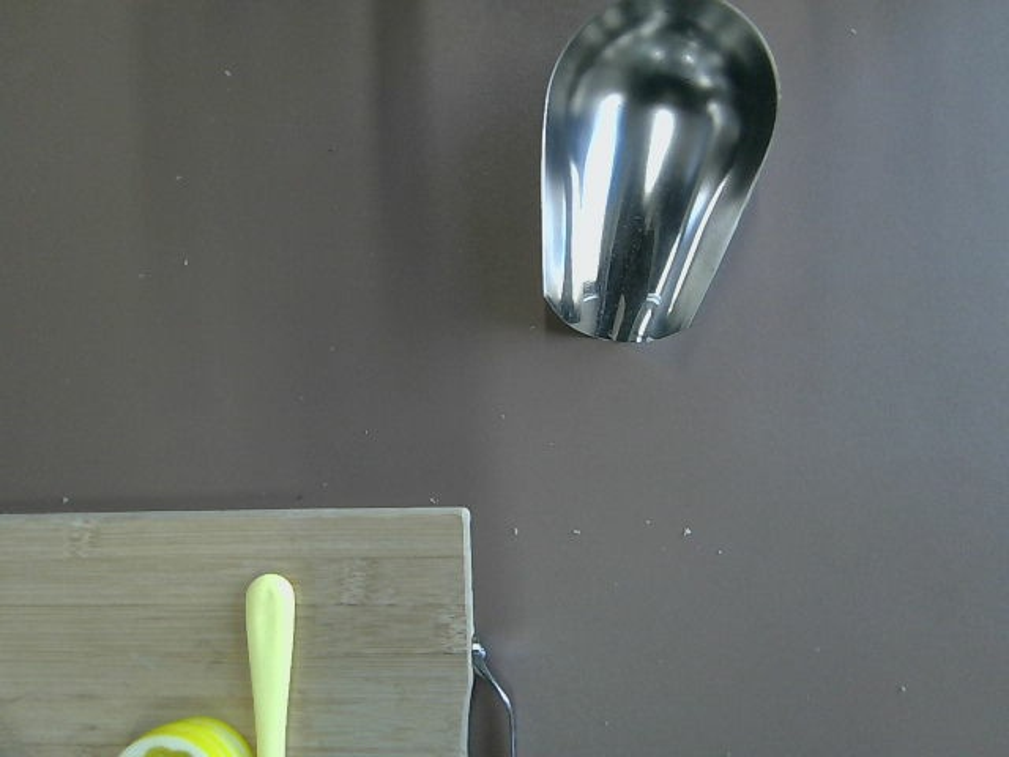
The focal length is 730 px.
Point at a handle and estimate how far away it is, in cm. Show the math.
Position in the image: (271, 592)
Endpoints: (251, 665), (290, 665)
Size in pixels = 290 - 251 = 39 px
Real size ≈ 1.8 cm
Distance from the camera = focal length · real size / size in pixels = 730 · 1.8 / 39 = 33.7 cm
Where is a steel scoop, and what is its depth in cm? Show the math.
Position in the image: (664, 87)
Endpoints: (543, 166), (757, 174)
Size in pixels = √((757 - 543)² + (174 - 166)²) = 214 px
Real size ≈ 9.1 cm
Distance from the camera = focal length · real size / size in pixels = 730 · 9.1 / 214 = 31.0 cm
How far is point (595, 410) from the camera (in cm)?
34.4
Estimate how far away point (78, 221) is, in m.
0.364
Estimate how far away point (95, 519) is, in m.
0.347
